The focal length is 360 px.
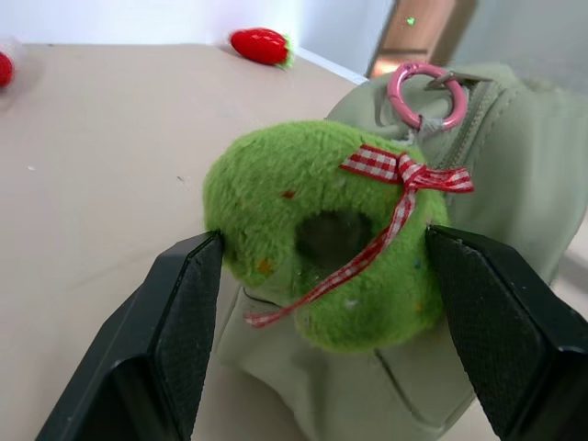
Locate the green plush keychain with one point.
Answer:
[322,243]

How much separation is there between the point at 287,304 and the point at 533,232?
0.07 m

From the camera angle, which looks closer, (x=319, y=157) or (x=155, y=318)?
(x=155, y=318)

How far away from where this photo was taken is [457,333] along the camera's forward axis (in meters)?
0.08

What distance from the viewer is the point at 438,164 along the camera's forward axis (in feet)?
0.37

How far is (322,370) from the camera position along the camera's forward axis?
13.2 cm

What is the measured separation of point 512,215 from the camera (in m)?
0.10

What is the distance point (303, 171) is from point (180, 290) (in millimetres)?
47

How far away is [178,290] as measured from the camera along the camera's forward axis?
68 mm

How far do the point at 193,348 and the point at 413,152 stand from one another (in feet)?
0.25

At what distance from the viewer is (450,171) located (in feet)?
0.33

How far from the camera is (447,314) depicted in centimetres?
8.9

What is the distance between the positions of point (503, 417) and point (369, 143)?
68mm

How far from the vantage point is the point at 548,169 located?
0.10 metres

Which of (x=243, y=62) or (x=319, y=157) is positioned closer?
(x=319, y=157)

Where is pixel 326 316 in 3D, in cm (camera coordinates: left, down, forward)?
(-0.8, 2.6, 10.0)

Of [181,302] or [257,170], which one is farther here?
[257,170]

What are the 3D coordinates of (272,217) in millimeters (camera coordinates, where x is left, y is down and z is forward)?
(7, -1, 102)
